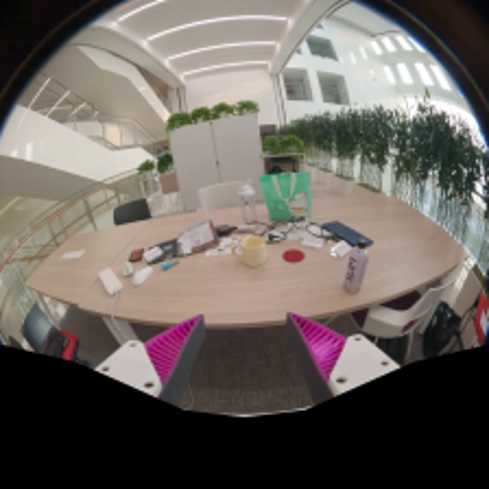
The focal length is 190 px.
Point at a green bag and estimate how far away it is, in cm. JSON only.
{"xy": [287, 195], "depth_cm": 100.2}
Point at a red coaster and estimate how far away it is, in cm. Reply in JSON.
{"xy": [293, 256], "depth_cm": 75.6}
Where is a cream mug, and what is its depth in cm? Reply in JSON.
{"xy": [252, 249], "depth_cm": 69.7}
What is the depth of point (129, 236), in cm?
119.1
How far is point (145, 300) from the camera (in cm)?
61.2
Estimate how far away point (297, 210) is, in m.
1.029
